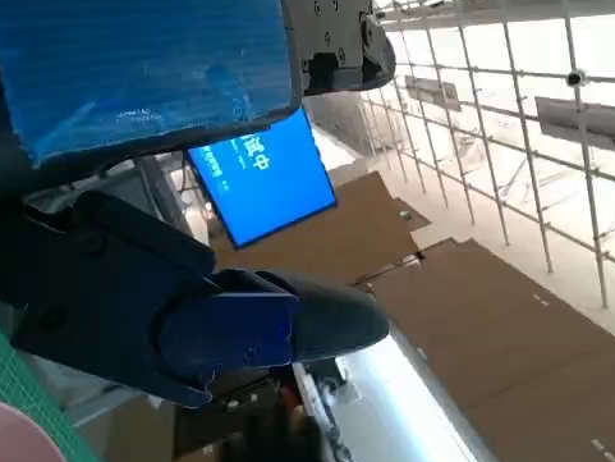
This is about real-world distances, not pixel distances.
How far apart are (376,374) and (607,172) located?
6.408 feet

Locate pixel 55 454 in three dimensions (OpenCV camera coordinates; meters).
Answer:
(-0.175, 0.156, 0.349)

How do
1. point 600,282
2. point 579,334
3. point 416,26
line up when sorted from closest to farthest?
point 579,334, point 600,282, point 416,26

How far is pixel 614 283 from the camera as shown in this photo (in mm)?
3405

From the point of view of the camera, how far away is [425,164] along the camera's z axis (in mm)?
5013

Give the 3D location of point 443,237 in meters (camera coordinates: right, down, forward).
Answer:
(1.201, 0.055, 4.470)

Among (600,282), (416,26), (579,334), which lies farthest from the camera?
(416,26)

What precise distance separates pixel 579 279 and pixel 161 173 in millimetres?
3238

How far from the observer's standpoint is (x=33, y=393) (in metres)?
0.521

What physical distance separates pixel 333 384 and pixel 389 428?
0.550 m

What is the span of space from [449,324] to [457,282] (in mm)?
480

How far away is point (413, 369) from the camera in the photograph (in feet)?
10.085

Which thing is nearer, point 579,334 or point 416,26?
point 579,334

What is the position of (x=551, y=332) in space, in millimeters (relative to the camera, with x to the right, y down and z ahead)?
(1356, 561, 2803)

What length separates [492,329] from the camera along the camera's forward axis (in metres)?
2.989

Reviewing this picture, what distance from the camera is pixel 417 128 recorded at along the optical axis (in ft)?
16.470

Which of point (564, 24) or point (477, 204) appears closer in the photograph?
point (564, 24)

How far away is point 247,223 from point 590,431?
1798 millimetres

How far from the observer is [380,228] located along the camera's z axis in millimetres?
4294

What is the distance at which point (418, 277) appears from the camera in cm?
376.9

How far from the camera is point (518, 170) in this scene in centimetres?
379.0

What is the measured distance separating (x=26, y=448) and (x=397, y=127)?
5.182 m

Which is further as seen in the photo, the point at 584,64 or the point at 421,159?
the point at 421,159
